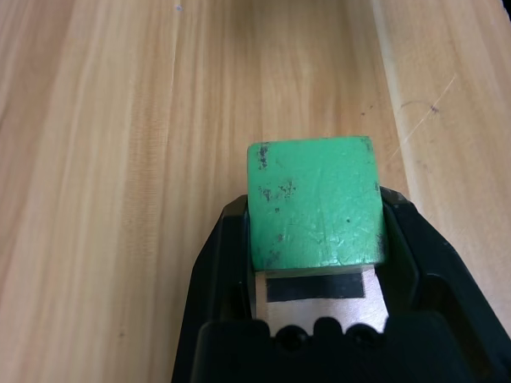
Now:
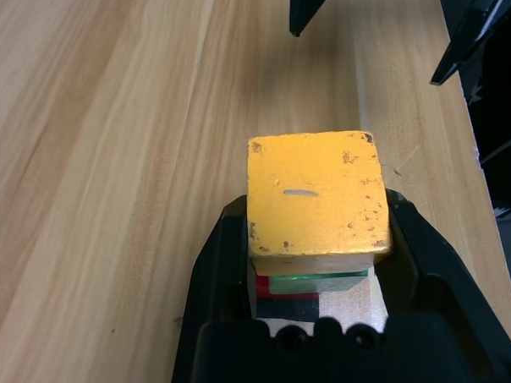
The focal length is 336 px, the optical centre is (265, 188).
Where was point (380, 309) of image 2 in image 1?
hidden
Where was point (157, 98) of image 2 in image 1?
[136, 55]
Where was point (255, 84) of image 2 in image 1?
[251, 25]
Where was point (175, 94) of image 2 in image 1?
[156, 47]
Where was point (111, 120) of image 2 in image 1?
[84, 88]
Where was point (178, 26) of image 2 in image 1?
out of view
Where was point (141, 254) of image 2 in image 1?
[142, 242]
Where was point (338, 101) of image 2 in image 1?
[353, 33]
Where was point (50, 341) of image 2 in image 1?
[49, 357]
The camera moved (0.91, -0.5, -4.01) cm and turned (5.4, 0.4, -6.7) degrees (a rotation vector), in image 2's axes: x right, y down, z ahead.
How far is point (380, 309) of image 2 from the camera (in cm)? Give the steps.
Same point in image 1: hidden, so can't triangulate
Depth by eye ≈ 21.2 cm
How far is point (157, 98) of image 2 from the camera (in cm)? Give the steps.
Same point in image 1: (136, 55)
Lens distortion: small
Corrected for the turn = (136, 55) rotated by (-5.4, -0.4, 6.7) degrees = (152, 76)
Disparity in y = 76 - 98 = -22 px
Pixels from centre = 76 - 188 = -112 px
Depth = (focal length × move down - pixels from centre × move ahead) / disparity = (336 × (-0.5) - (-112) × (-4.01)) / (-22) = (-168 - 449.12) / (-22) = -617.12 / (-22) = 28.1 cm
